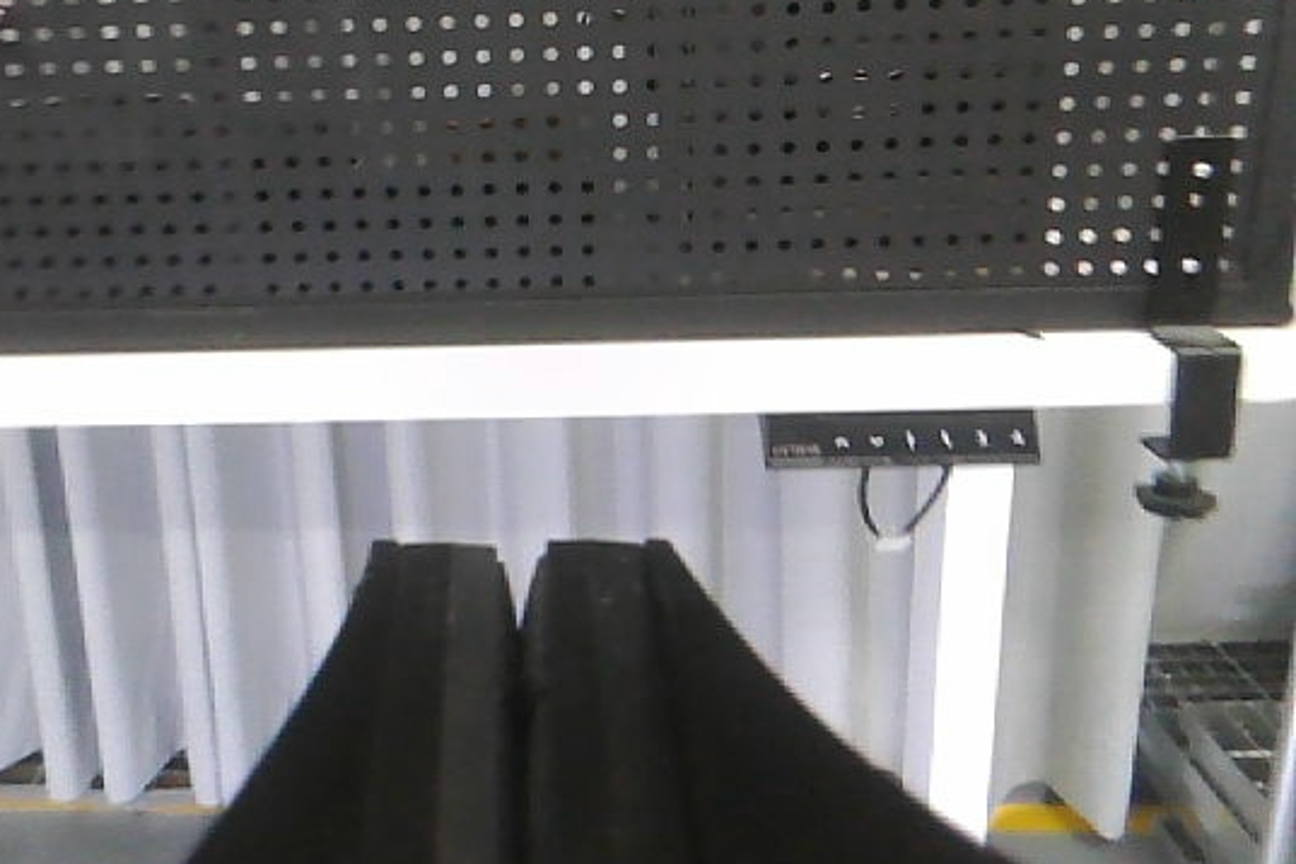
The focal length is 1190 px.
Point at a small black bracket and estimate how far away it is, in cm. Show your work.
Location: (1195, 182)
Endpoints: (1184, 518), (1204, 139)
Size in pixels = sqrt((1204 - 1184)**2 + (518 - 139)**2) = 380 px
Real size ~ 18.3 cm
Distance = focal length * real size / size in pixels = 1190 * 18.3 / 380 = 57.3 cm
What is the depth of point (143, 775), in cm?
151.2
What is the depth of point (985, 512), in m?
0.867
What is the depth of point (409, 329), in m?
0.613
